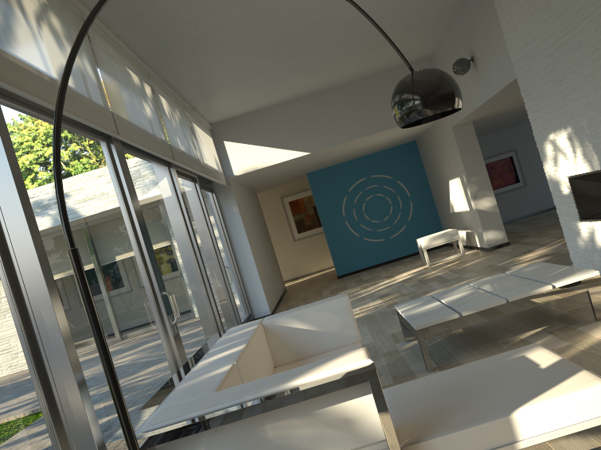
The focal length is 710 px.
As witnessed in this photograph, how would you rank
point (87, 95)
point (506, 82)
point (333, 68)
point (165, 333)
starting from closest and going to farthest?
point (87, 95) < point (165, 333) < point (506, 82) < point (333, 68)

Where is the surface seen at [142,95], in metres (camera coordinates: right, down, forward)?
(-1.38, -1.12, 6.19)

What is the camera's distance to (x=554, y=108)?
5.89m

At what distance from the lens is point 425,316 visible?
470 centimetres

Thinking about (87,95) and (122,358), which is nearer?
(122,358)

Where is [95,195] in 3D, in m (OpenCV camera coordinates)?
(-1.21, -0.18, 4.21)

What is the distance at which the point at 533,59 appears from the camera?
604 centimetres

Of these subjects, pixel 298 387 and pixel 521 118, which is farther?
pixel 521 118

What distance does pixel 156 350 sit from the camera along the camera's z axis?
447cm

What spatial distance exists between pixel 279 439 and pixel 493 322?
3.57 meters

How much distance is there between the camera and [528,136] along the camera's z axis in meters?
15.0

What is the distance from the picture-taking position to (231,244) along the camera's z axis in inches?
420

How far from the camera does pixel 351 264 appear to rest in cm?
1404

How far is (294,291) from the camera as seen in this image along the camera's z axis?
14.3 meters

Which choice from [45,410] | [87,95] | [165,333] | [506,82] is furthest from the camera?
[506,82]

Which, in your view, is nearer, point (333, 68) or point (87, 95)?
point (87, 95)

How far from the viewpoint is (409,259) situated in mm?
13494

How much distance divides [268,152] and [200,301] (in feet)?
15.5

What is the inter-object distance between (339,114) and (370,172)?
11.7ft

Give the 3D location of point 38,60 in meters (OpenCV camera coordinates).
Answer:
(-1.36, -0.85, 3.71)

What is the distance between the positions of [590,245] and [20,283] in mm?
4740

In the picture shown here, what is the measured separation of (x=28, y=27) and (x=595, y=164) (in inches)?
161

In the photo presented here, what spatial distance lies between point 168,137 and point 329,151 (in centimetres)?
468
